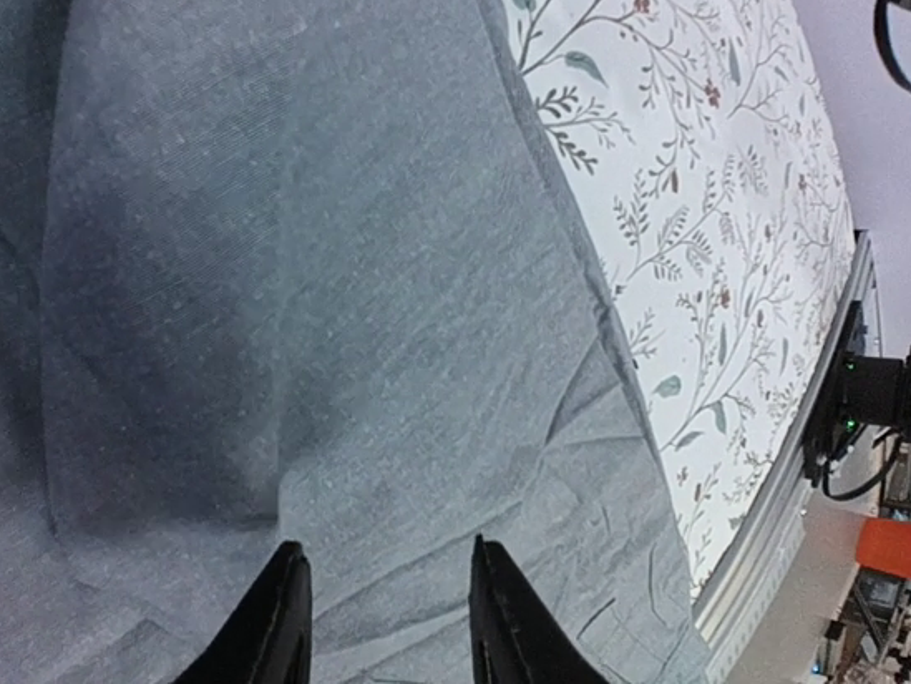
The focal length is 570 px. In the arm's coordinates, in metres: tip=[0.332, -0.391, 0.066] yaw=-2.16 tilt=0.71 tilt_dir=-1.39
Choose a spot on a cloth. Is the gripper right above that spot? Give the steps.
Cloth: at (219, 289)
Going straight down, the gripper lands at: (283, 480)
Offset right in the image: about -0.017 m
Offset up in the image: about 0.050 m
Image right, in the arm's axes = (cos(yaw), sin(yaw)) = (cos(-2.16), sin(-2.16)) = (-0.556, -0.831)
Image up, in the arm's axes = (-sin(yaw), cos(yaw)) = (0.831, -0.556)
Move = offset right * image right + offset up * image up = -0.017 * (-0.556, -0.831) + 0.050 * (0.831, -0.556) = (0.051, -0.014) m
Target = tip + move = (0.332, -0.391) + (0.051, -0.014) = (0.383, -0.405) m
Distance to move = sqrt(0.051^2 + (-0.014)^2) = 0.053 m
Lined up (within 0.02 m)? 0.053 >= 0.02, so no
